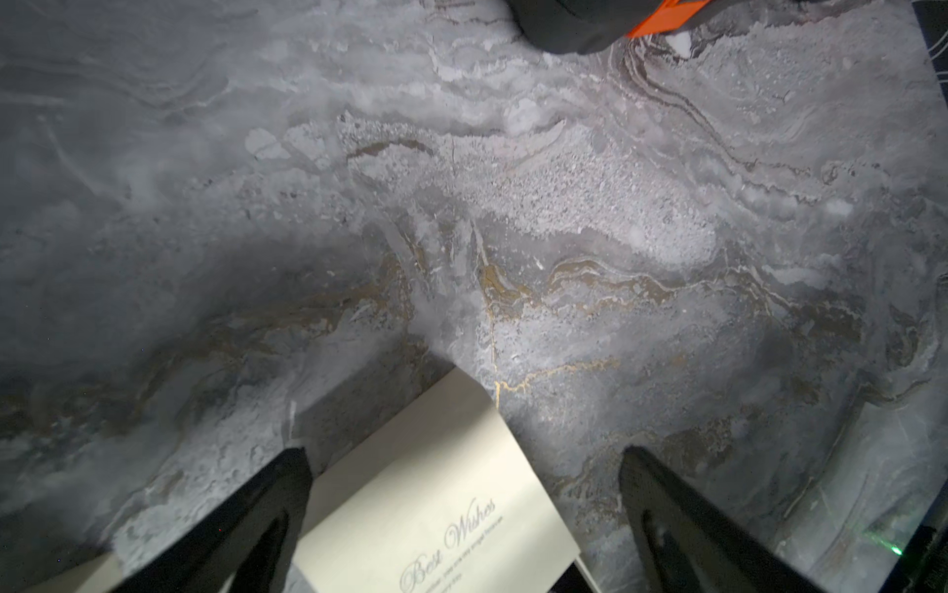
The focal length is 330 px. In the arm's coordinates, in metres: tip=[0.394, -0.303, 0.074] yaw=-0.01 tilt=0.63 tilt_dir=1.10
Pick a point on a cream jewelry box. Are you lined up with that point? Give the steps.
Cream jewelry box: pixel (437, 487)
Where the gripper would land if it went straight down: (445, 435)
Gap right in the picture ≈ -0.003 m
Gap up in the picture ≈ -0.016 m
Picture right, in the arm's axes = (cos(yaw), sin(yaw)) = (cos(-0.01), sin(-0.01)) = (1.000, -0.010)
Picture up, in the arm's axes = (-sin(yaw), cos(yaw)) = (0.010, 1.000)
Move = gap right × picture right + gap up × picture up = -0.003 × (1.000, -0.010) + (-0.016) × (0.010, 1.000) = (-0.003, -0.016) m
Goal = tip + move = (0.394, -0.303) + (-0.003, -0.016) = (0.391, -0.319) m
Length of the move = √((-0.003)² + (-0.016)²) = 0.016 m
Lined up (within 0.02 m)? 0.016 < 0.02, so yes
